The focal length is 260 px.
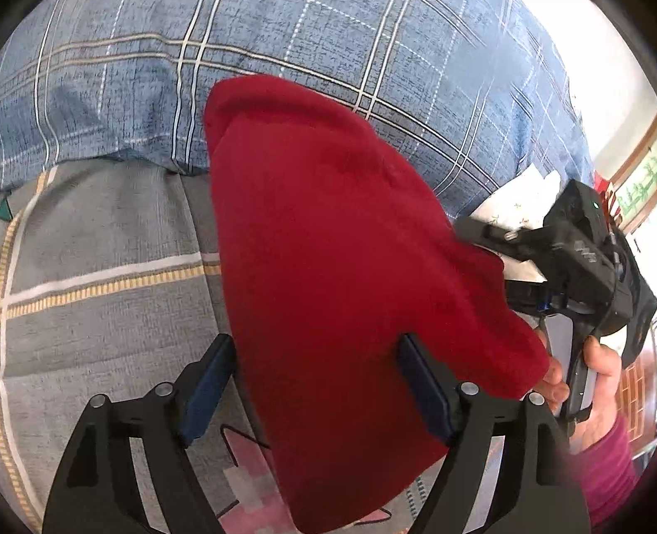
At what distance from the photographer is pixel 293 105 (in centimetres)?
13.1

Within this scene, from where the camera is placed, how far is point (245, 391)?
111 millimetres

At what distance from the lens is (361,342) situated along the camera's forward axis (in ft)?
0.344

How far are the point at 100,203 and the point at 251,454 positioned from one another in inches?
7.32

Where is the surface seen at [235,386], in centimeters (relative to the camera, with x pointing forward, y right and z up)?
(11.0, -4.5, -5.9)

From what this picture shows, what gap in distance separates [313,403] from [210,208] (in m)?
0.148

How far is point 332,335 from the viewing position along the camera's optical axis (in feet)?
0.338

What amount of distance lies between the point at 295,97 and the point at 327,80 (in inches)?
2.63

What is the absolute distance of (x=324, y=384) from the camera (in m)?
0.098

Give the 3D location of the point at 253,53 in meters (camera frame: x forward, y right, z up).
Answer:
(0.135, -0.053, 0.159)

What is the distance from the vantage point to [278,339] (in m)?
0.103

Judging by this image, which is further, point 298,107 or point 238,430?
point 298,107

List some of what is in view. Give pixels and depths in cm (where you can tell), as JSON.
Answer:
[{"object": "folded red garment", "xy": [338, 263]}, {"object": "plaid pillow", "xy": [288, 50], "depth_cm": 14.4}]

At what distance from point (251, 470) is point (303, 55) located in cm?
27.0

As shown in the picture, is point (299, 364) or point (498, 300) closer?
point (299, 364)

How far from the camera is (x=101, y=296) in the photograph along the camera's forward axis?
0.322ft

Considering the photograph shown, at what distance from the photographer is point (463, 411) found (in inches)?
2.42
